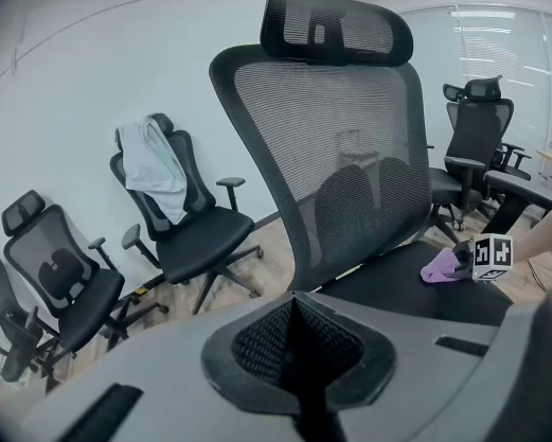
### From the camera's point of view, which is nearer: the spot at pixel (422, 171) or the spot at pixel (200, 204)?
spot at pixel (422, 171)

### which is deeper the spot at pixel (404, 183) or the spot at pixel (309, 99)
spot at pixel (404, 183)

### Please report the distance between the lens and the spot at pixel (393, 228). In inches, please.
14.0

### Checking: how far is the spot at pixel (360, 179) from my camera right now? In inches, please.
11.7

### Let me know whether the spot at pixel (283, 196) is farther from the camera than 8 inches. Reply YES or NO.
YES

